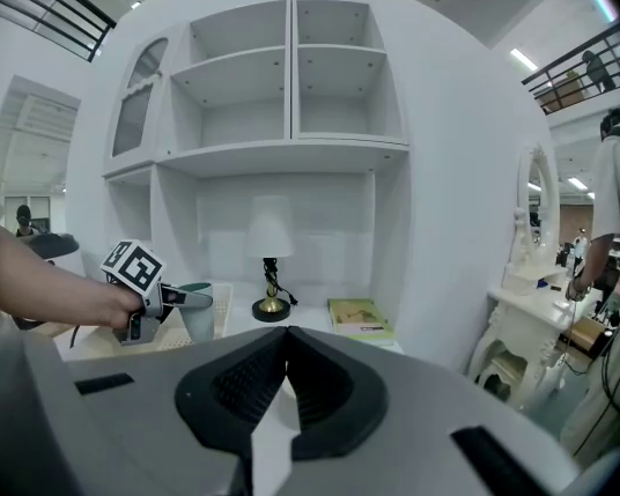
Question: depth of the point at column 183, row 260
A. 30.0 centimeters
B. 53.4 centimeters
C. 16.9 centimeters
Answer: B

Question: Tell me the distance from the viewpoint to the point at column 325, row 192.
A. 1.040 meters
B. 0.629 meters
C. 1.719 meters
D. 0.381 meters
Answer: B

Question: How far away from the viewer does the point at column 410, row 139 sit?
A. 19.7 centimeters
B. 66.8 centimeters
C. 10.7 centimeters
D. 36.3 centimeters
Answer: D

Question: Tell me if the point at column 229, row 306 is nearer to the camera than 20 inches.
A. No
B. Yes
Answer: B

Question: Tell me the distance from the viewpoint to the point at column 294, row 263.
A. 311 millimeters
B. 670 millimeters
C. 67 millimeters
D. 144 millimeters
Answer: B

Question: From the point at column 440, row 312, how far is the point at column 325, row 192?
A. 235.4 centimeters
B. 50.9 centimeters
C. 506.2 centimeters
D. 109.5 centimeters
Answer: B

